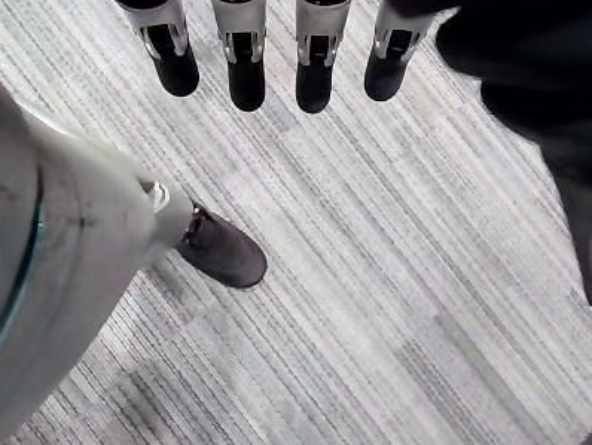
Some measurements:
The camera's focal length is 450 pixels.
The depth of pixel (37, 189) is 13.0 centimetres.
The distance from the camera to pixel (179, 265) exceeds that to pixel (256, 2) by 40.6 centimetres.
The depth of pixel (148, 444) is 50.0 centimetres.
